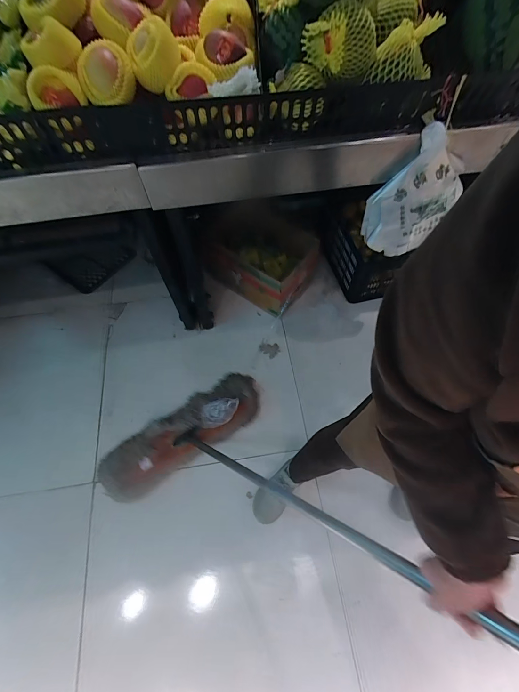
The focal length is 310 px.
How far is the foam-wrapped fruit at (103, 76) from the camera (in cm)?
62.0
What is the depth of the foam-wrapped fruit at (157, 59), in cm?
64.7
